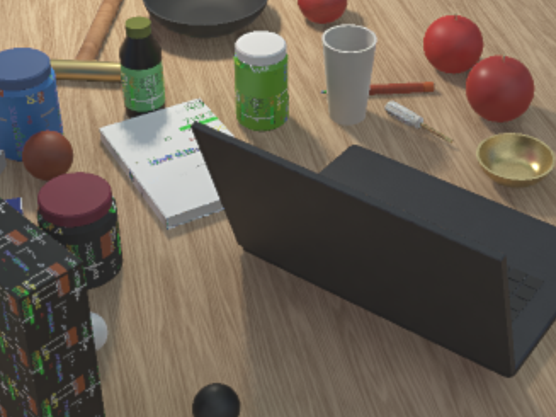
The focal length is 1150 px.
<question>From this vantage point, how far off is the jar at 260,80 (m)? Just the number.</question>
<answer>1.35</answer>
<question>From this vantage point, how far off is the hammer at 99,33 (m)? Just the number.</question>
<answer>1.54</answer>
<question>From this vantage point, how far off is the ball at 216,407 (m)? Just the number.</question>
<answer>1.02</answer>
<question>From this vantage point, how far off is the book at 167,160 (m)? Just the number.</question>
<answer>1.33</answer>
<question>From this vantage point, how far off is point 485,164 (m)? Just the number.</question>
<answer>1.32</answer>
<question>From this vantage point, how far off is point 526,217 (m)? Just the number.</question>
<answer>1.25</answer>
<question>Quick one: depth of point 72,235 (m)? Just the number.</question>
<answer>1.13</answer>
